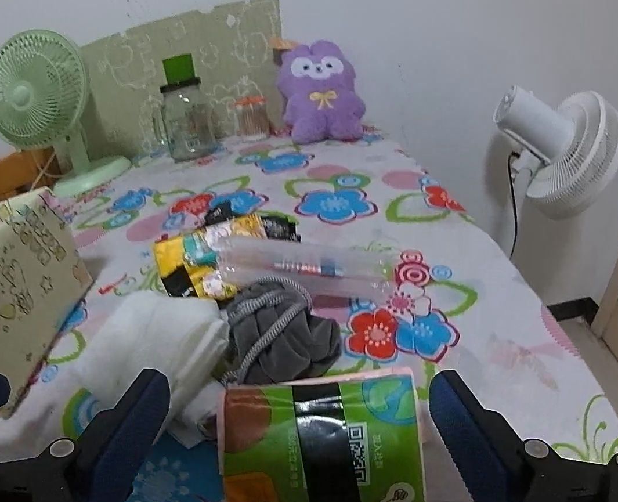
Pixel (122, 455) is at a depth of 6.9 centimeters.
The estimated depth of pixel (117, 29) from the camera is 55.0 centimeters.
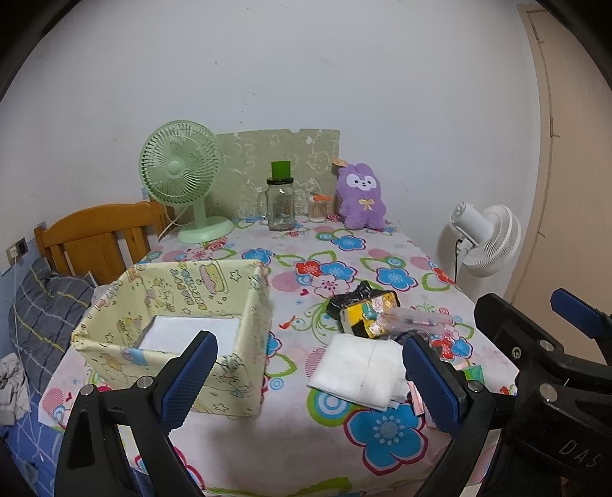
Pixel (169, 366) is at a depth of 7.6 centimeters.
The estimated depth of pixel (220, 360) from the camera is 14.7 centimeters.
